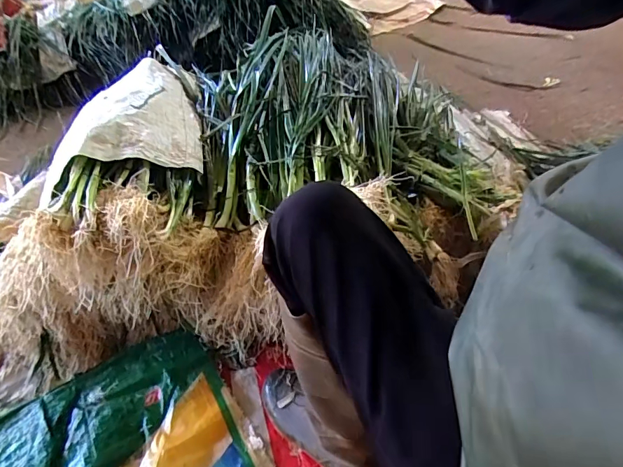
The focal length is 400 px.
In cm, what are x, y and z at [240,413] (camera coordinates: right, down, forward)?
(-12.1, 30.6, 68.8)

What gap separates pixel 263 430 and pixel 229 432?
0.056 meters

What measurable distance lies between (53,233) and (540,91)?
1.644 meters

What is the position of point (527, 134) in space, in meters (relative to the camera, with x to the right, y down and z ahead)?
(0.703, -0.322, 1.317)

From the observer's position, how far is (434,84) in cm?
154.9

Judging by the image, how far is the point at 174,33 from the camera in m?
1.573

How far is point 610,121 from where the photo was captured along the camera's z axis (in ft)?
4.528

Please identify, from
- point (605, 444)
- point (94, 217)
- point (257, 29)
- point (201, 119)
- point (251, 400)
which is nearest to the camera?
point (605, 444)

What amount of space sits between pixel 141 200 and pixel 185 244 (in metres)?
0.100

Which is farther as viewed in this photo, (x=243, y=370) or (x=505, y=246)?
(x=243, y=370)

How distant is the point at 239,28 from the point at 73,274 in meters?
1.207

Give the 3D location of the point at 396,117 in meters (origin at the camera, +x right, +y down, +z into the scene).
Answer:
(0.186, -0.255, 0.886)

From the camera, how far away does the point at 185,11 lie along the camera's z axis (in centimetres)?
151.4

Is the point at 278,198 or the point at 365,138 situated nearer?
the point at 278,198

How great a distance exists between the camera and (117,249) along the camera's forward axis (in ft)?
2.009

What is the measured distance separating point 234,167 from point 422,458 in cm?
61.9

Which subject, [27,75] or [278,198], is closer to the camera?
[278,198]

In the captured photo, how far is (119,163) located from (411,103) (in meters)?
0.639

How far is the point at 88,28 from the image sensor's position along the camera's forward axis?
1597 millimetres

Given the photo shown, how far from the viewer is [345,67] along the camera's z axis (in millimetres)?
1027

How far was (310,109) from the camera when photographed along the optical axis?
78.8 cm

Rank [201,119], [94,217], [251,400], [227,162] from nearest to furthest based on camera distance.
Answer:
[94,217] < [251,400] < [227,162] < [201,119]

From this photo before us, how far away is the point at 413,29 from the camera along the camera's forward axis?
1.863 meters
